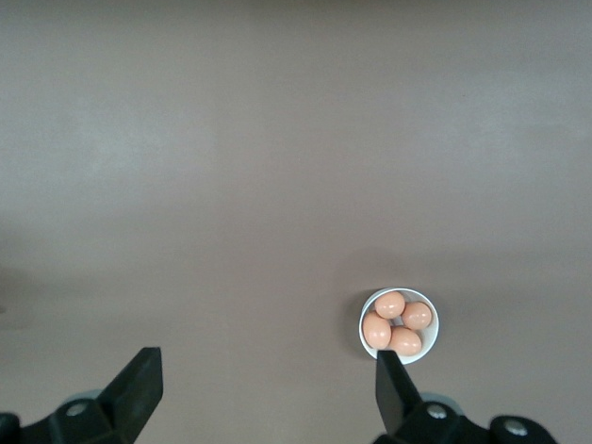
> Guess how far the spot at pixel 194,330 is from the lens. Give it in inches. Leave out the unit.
22.9
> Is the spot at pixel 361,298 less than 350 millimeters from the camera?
No
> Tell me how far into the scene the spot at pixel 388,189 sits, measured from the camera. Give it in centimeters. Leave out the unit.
56.0
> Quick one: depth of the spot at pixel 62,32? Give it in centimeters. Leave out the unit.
53.2
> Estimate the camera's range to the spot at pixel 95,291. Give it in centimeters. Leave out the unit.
57.4
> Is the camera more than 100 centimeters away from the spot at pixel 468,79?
No
